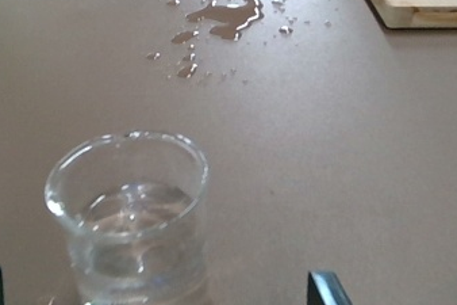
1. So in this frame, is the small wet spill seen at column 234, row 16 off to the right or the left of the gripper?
right
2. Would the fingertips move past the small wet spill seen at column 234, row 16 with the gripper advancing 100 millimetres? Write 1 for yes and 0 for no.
0
